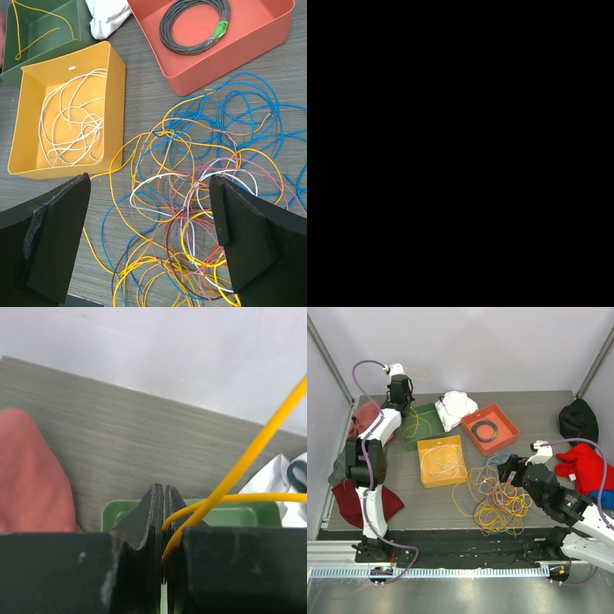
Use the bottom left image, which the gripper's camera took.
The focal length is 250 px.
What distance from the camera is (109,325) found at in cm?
26.8

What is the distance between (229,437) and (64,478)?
21.9 centimetres

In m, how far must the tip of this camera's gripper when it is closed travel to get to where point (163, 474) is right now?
0.18

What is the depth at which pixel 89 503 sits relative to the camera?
311 mm

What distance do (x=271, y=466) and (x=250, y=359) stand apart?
0.481 feet

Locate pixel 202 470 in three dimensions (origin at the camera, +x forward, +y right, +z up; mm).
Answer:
(327, 64, -14)

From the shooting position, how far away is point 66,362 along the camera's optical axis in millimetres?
353

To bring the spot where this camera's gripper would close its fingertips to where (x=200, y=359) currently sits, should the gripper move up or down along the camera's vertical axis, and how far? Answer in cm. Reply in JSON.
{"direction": "up", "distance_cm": 13.0}

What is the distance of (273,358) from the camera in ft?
0.80

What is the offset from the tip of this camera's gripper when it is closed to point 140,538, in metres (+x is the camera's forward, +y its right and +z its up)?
(-0.077, -0.009, -0.003)

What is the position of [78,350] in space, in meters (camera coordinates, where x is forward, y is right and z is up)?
(0.322, -0.095, 0.139)

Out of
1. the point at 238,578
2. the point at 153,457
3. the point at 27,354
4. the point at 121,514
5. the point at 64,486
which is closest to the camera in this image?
the point at 238,578

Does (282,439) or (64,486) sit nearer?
(64,486)

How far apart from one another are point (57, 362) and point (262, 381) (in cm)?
27.5

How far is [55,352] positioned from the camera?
1.118ft

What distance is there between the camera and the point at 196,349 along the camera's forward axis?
0.861 ft

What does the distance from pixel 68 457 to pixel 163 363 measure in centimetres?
16.9

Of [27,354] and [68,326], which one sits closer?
[68,326]

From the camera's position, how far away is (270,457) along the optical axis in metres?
0.33

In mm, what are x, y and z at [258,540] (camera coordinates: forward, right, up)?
(32, 14, -11)

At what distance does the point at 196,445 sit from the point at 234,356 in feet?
0.41

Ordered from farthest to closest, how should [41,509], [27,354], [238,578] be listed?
[27,354], [41,509], [238,578]

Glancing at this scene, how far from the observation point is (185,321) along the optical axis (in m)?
0.23

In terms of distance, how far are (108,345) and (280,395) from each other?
0.21m

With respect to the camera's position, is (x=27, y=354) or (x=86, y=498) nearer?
(x=86, y=498)

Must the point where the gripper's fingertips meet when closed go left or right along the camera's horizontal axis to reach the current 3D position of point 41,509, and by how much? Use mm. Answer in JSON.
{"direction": "left", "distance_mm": 115}

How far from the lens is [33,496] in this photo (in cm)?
24.7
